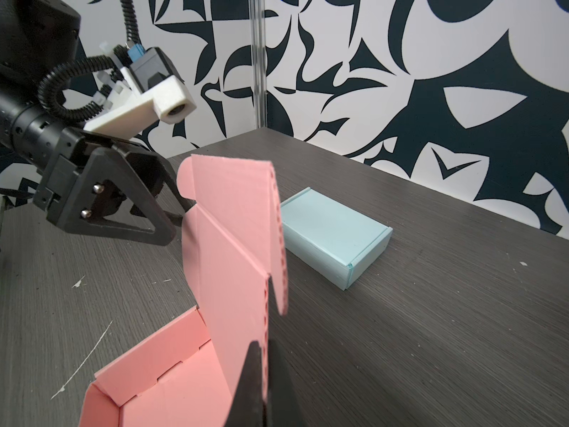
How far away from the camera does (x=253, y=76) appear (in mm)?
805

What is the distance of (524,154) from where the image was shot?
0.44 m

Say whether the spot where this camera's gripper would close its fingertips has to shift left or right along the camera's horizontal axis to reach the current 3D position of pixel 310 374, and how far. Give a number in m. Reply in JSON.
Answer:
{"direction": "right", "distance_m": 0.035}

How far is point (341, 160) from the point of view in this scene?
0.62m

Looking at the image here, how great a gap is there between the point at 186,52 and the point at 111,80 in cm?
55.6

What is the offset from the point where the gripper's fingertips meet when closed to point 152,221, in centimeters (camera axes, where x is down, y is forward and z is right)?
(-4.5, 8.9, -9.7)

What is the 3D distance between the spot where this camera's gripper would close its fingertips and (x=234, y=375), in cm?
4.1

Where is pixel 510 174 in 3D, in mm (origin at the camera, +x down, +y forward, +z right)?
(-64, 458, 393)

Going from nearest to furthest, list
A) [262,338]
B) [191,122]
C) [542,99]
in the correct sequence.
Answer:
[262,338] → [542,99] → [191,122]

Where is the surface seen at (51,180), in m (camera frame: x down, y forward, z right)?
(-0.023, 0.163, -0.174)

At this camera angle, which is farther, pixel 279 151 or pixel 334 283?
pixel 279 151

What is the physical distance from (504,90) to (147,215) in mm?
563

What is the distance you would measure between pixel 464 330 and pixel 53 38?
46.6 centimetres

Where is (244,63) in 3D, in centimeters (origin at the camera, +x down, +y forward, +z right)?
(-45.4, 76.7, -13.3)

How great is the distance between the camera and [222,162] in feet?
0.37

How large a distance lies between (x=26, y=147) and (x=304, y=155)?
54.7 centimetres

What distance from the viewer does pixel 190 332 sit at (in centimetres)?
23.4

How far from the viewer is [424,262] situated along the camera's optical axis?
359mm

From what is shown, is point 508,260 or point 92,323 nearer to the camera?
point 92,323

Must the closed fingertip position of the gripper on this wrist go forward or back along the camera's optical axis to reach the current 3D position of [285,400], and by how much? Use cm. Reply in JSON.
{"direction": "back", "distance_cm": 3.0}

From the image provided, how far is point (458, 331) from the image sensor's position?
282 millimetres

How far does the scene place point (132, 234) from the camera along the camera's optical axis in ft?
0.60

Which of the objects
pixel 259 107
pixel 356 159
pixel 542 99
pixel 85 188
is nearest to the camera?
pixel 85 188

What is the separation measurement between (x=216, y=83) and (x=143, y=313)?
0.67 m

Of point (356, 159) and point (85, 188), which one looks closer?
point (85, 188)

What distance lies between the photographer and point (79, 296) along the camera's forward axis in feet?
0.98

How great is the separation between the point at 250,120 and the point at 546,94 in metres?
0.71
